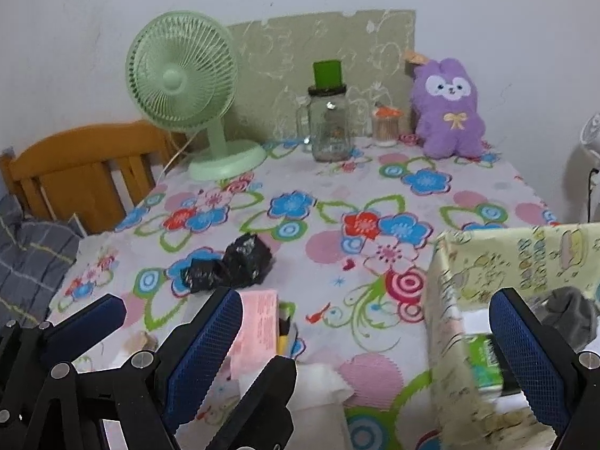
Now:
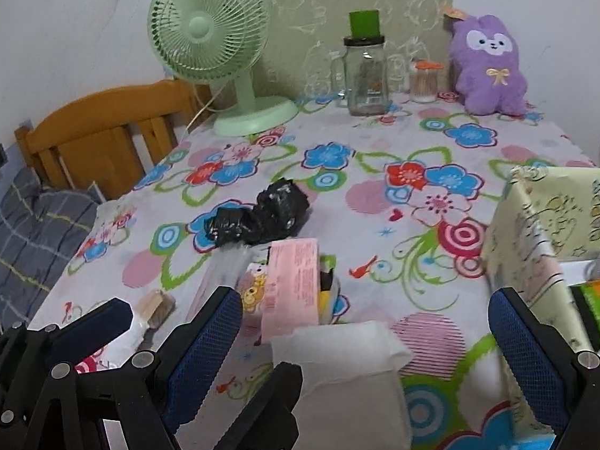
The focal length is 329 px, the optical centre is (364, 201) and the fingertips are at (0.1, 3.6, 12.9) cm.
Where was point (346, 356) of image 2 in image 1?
[299, 390]
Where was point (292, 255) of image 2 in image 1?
[255, 304]
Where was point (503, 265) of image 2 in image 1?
[432, 316]
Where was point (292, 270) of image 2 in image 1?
[255, 318]
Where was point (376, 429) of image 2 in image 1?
out of view
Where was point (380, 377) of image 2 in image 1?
[326, 408]
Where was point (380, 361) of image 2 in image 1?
[325, 395]
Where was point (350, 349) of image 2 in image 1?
[302, 384]
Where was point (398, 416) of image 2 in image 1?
[341, 440]
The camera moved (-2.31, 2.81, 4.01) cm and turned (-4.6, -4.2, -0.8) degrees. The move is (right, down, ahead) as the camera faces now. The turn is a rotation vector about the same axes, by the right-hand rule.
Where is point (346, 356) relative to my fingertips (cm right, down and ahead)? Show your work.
Match in image 1: (299, 390)
Lens distortion: too large to triangulate
Estimated depth ≈ 17.1 cm
Right of the camera ≈ -1.0 cm
Down from the camera ≈ 8.8 cm
From the fingertips = (right, down, depth) − fingertips = (-1.0, 8.8, 17.1) − (0.1, 3.6, 12.9) = (-1.1, 5.2, 4.2) cm
Between the fingers? no
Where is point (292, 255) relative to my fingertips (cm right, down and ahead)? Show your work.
Match in image 1: (255, 304)
Lens distortion: too large to triangulate
Estimated depth ≈ 24.4 cm
Right of the camera ≈ -5.5 cm
Down from the camera ≈ 4.1 cm
From the fingertips = (right, down, depth) − fingertips = (-5.5, 4.1, 24.4) − (0.1, 3.6, 12.9) = (-5.6, 0.5, 11.5) cm
Between the fingers? no
